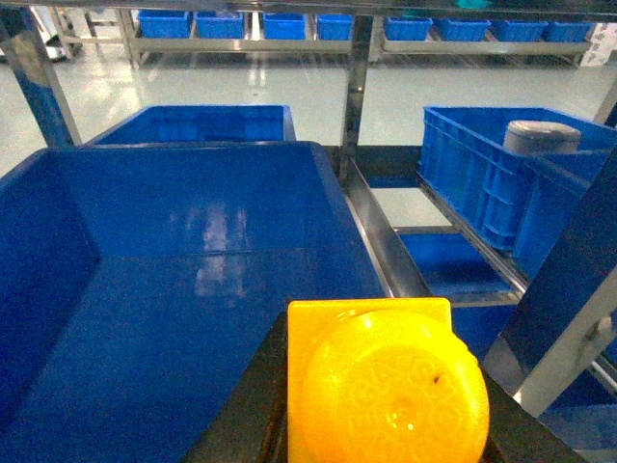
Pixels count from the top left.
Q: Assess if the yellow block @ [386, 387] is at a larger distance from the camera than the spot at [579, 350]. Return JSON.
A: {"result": false}
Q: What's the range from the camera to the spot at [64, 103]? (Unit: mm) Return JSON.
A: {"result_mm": 838}
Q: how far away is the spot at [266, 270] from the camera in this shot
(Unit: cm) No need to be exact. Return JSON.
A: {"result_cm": 56}
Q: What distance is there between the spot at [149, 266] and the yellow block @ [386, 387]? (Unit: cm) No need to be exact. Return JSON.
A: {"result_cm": 56}
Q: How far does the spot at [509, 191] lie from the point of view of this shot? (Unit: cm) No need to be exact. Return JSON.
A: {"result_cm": 61}
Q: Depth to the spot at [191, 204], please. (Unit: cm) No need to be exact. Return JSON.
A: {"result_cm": 55}
